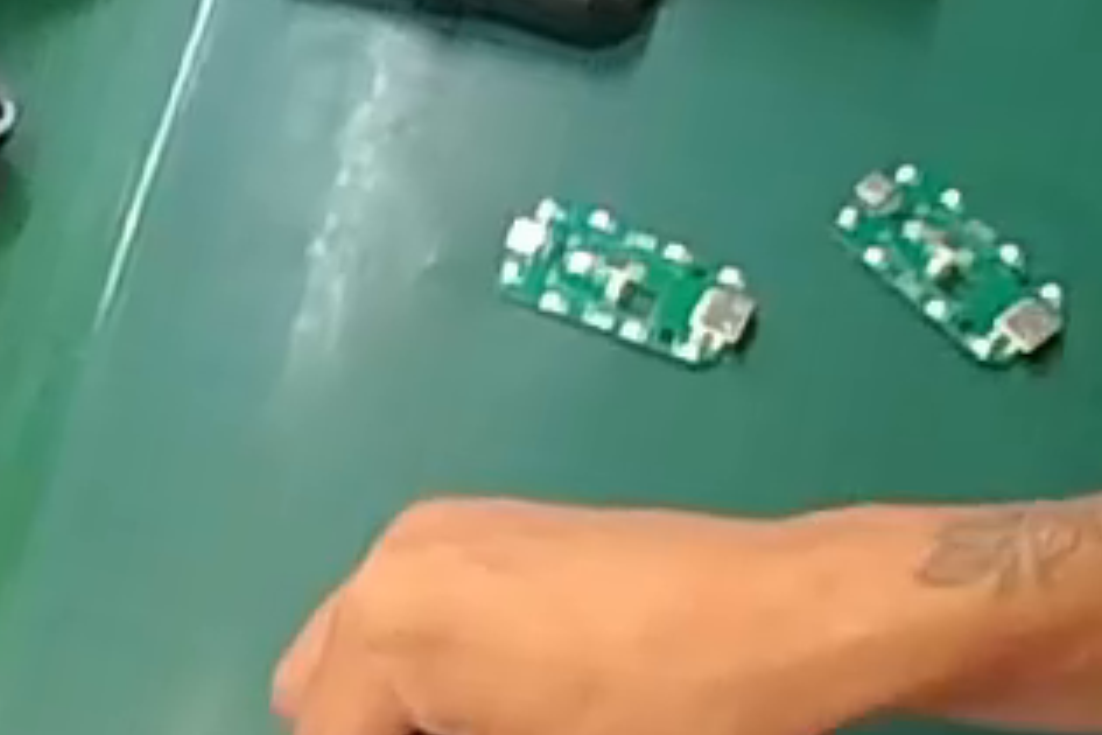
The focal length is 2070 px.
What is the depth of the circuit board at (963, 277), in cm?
53.3
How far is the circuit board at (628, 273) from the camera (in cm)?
52.7
